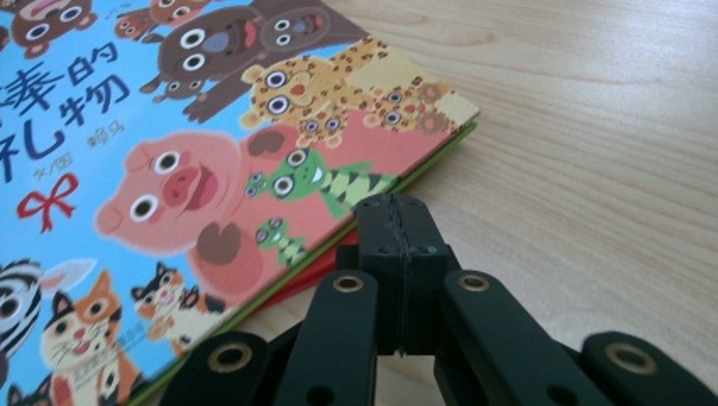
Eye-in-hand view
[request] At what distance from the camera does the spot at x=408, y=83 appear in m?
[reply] Depth: 0.119m.
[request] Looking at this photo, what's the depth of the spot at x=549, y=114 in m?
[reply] 0.140m or so.
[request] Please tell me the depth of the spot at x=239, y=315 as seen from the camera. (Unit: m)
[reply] It's 0.106m away.
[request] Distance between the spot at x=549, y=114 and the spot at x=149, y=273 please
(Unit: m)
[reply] 0.151m
